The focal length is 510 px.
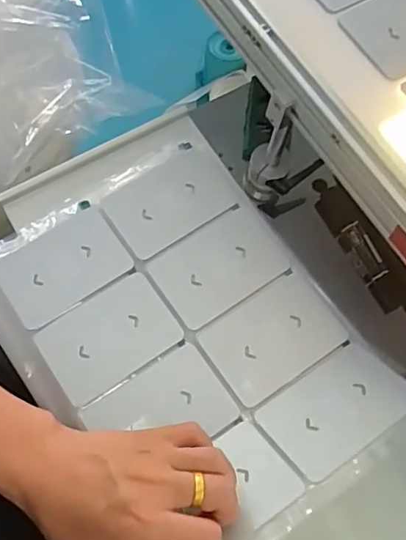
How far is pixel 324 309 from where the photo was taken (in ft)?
1.57

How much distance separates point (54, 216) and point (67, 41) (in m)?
0.47

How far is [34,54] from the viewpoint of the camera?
0.72 m

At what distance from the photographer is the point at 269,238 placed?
501mm

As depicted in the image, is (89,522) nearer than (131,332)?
Yes

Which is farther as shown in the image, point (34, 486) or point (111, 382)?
point (111, 382)

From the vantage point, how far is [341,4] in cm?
46.8

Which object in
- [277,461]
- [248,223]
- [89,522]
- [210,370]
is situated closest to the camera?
[89,522]

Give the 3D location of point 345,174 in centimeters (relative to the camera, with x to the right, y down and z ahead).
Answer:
(11.5, -7.8, 43.7)

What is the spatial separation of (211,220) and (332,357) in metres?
0.17

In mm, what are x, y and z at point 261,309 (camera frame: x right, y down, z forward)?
(52, 37, 472)

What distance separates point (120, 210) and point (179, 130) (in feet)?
0.40

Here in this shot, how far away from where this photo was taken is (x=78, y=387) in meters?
0.43

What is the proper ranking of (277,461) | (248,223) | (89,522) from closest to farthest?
(89,522), (277,461), (248,223)

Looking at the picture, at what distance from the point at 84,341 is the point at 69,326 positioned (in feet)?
0.07

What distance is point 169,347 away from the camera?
0.45 meters

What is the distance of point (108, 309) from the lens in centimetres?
46.2

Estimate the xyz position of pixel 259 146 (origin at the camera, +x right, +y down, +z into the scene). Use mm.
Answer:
(58, -129, 557)

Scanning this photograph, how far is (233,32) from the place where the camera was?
0.48 m

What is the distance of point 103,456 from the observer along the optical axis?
346 mm

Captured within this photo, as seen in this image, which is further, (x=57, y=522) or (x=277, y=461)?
(x=277, y=461)

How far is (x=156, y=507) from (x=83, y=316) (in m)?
0.19

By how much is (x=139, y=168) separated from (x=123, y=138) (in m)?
0.07
